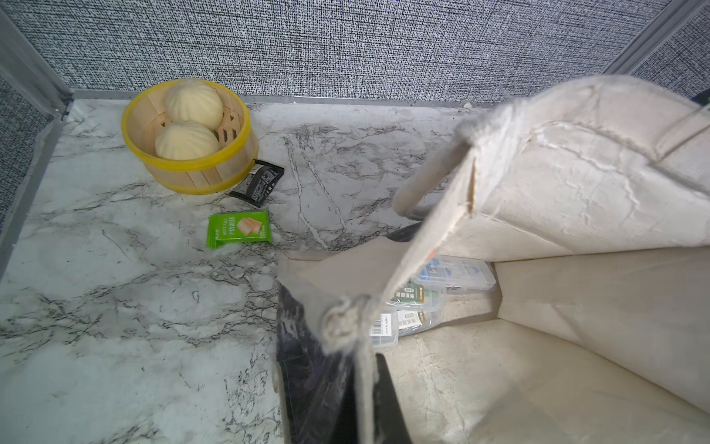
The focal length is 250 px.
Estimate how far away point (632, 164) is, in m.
0.111
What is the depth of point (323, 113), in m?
0.489
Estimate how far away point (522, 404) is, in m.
0.229
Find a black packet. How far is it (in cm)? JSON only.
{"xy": [258, 184], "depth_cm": 37.5}
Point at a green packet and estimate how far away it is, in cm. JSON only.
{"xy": [238, 229], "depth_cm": 34.6}
